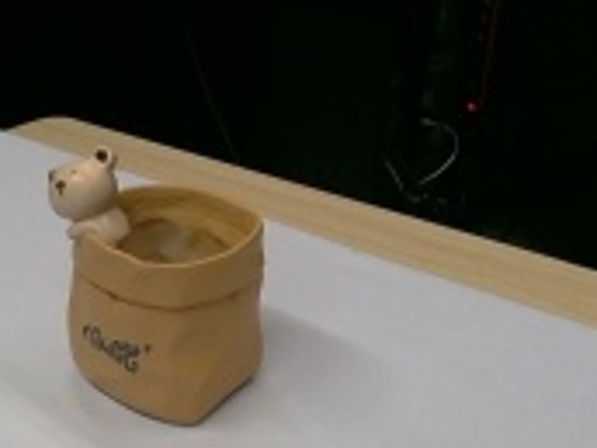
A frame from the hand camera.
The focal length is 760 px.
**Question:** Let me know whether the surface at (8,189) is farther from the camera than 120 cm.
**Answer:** No

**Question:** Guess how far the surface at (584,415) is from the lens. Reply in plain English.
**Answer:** 32.1 cm from the camera.

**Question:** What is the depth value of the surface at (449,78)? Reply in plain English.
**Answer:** It's roughly 177.7 cm from the lens.

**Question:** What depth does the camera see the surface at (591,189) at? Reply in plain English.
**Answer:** Estimated at 151.5 cm.

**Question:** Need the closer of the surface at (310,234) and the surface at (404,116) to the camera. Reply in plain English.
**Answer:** The surface at (310,234) is closer to the camera.

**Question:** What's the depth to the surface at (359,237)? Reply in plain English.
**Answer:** Around 50.0 cm.

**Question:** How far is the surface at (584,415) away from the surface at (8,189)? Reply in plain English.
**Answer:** Roughly 38.6 cm.

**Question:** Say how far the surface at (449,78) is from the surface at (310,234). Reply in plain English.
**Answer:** That's roughly 135.2 cm.

